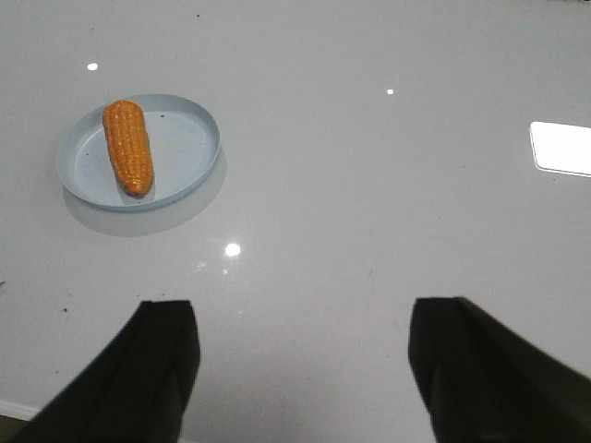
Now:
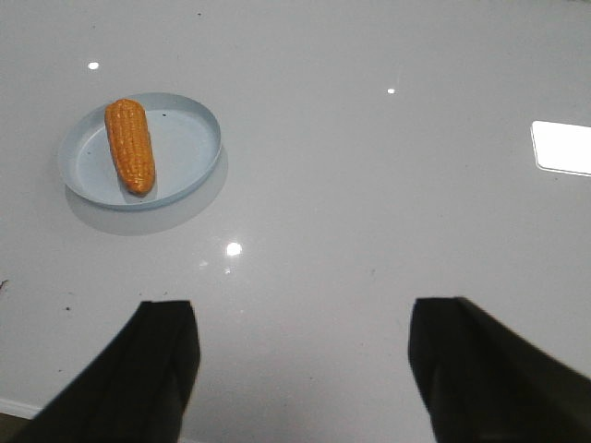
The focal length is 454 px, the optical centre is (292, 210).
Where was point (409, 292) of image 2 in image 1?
[408, 292]
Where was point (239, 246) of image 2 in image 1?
[237, 247]
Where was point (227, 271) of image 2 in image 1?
[225, 272]
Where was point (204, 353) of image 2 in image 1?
[203, 353]
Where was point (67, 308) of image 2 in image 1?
[65, 309]
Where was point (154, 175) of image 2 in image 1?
[152, 176]
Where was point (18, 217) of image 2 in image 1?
[16, 218]
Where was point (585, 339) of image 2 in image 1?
[584, 339]
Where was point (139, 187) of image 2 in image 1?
[137, 188]
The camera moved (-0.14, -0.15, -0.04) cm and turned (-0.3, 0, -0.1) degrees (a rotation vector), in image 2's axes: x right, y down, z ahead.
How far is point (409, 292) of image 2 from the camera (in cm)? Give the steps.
In image 1: (408, 292)
Lens distortion: small
Corrected for the turn = (408, 292) rotated by (0.3, 0, 0.1) degrees = (408, 290)
Parallax in y = 290 - 292 = -2 px, too small to triangulate
Depth by eye ~ 42.8 cm
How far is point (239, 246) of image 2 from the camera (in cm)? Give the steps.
In image 1: (237, 247)
Lens distortion: small
Corrected for the turn = (237, 247) rotated by (0.3, 0, 0.1) degrees = (237, 245)
Parallax in x = 237 - 239 = -2 px, too small to triangulate
Depth by eye ~ 46.0 cm
